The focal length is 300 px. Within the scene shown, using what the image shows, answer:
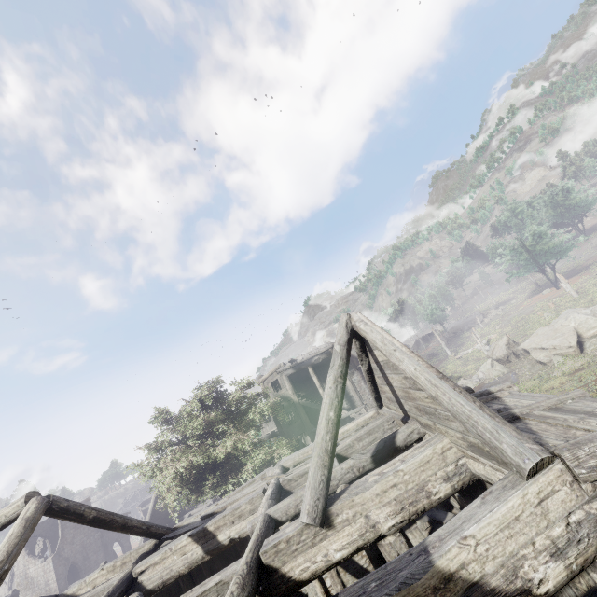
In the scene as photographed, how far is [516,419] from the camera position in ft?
18.0

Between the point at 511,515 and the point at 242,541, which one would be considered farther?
the point at 242,541

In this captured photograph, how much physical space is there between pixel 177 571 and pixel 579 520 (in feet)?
33.3

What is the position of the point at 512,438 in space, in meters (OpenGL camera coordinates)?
(2.61, -1.71, -3.64)

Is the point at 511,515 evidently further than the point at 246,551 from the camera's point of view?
No

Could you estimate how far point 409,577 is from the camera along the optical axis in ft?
10.4

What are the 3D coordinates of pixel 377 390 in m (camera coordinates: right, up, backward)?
(2.75, -3.21, -10.42)

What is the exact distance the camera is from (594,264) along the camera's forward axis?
43.1 metres

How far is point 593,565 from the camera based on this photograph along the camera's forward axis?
3084 millimetres

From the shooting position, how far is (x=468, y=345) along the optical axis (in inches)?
1725

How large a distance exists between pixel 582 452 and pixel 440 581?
84.3 inches

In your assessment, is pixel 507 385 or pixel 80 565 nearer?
pixel 507 385

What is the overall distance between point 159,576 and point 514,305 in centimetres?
6110

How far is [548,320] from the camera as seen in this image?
30.2 metres

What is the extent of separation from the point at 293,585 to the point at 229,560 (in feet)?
25.6

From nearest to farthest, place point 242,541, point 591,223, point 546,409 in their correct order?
point 546,409 < point 242,541 < point 591,223

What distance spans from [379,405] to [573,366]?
1240cm

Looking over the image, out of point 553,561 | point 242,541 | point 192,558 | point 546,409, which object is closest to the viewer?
point 553,561

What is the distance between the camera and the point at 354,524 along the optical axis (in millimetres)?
5395

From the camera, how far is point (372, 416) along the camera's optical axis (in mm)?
11500

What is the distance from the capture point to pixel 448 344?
57.0 meters

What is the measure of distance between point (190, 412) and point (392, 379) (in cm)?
1666

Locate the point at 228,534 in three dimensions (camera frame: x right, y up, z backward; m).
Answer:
(-2.09, -6.98, -8.85)
